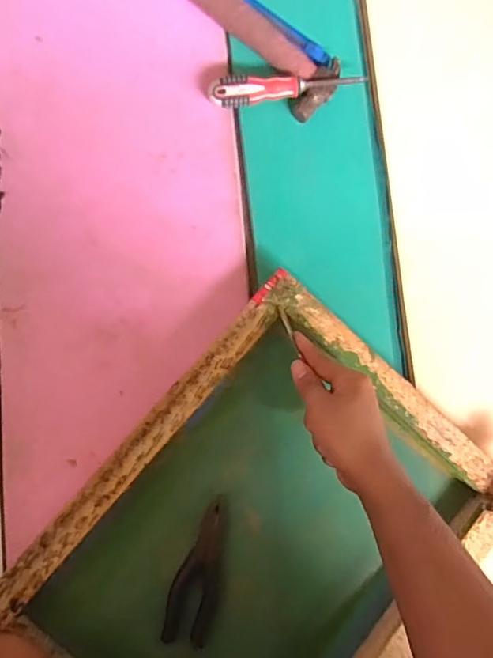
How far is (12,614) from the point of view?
43.7 centimetres

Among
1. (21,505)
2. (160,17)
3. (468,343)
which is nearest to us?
(21,505)

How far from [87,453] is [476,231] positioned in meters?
0.605

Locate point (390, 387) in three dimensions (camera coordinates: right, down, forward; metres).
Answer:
(0.157, 0.064, 0.510)

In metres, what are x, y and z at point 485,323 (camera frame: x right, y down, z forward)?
(0.350, -0.008, 0.686)

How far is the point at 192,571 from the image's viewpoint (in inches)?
19.22

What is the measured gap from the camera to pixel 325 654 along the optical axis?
495 mm

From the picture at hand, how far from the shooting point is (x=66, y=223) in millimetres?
510

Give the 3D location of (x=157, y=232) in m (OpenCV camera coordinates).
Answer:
(-0.101, -0.110, 0.530)

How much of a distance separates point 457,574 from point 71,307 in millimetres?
428

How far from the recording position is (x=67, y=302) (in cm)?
50.4

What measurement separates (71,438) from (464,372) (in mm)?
567

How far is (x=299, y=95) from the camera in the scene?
541 mm

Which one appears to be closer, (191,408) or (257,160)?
(191,408)

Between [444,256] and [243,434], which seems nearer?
[243,434]

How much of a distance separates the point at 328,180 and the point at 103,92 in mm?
277

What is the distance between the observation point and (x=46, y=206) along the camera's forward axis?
506 mm

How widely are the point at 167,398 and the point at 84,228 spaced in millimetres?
207

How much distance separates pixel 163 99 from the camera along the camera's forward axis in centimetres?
53.6

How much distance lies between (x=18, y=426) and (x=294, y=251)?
1.175ft

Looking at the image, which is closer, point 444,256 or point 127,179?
point 127,179

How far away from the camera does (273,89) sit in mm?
532

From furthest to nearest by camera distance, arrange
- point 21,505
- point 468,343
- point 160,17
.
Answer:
point 468,343
point 160,17
point 21,505
